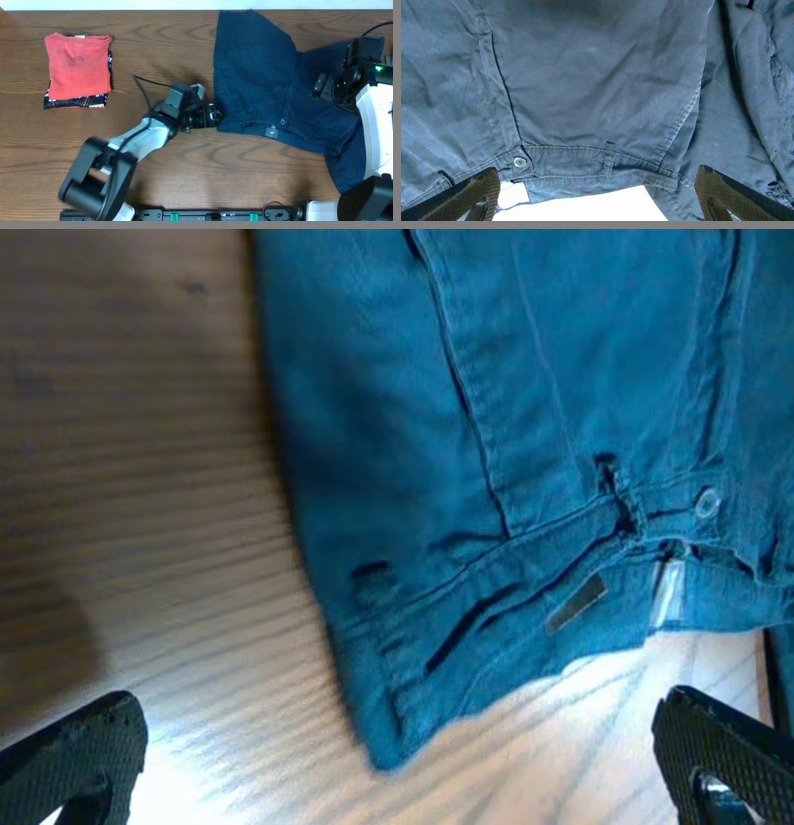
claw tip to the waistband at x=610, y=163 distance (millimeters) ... 155
